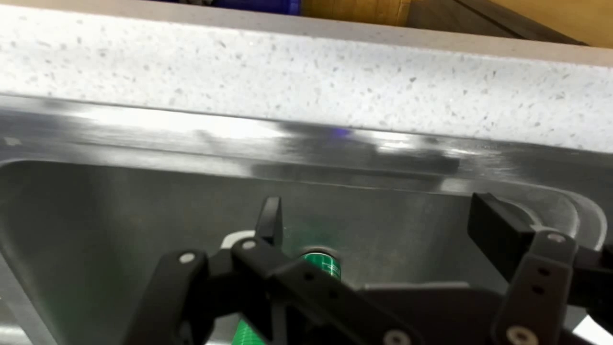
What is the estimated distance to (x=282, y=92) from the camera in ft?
0.527

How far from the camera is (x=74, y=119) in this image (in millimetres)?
169

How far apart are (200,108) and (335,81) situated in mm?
65

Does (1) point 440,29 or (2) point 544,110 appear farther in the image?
(1) point 440,29

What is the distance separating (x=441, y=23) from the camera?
630 mm

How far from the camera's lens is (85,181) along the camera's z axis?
0.309m

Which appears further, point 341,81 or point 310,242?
point 310,242

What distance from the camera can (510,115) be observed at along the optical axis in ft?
0.542

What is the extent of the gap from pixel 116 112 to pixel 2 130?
61mm

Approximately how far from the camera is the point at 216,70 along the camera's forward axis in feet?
0.510

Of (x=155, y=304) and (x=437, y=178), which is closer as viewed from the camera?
(x=155, y=304)

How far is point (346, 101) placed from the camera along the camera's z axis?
0.163m

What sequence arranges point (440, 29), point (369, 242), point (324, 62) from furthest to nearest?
point (440, 29) → point (369, 242) → point (324, 62)

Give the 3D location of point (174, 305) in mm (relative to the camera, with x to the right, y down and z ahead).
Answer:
(-34, 34, 87)

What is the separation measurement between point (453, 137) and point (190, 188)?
0.864 feet

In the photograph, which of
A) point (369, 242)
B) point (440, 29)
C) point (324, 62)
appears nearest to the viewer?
point (324, 62)

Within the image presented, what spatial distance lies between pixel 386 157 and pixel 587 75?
0.094 metres

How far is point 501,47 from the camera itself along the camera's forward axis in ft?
0.535

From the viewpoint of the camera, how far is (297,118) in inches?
6.61

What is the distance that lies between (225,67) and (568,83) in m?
0.153

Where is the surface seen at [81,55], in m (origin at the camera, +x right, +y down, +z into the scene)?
(-0.100, -0.049, 0.153)

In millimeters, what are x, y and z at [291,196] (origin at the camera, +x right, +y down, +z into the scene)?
(-18, 29, 361)

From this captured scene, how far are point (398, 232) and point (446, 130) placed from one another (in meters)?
0.233
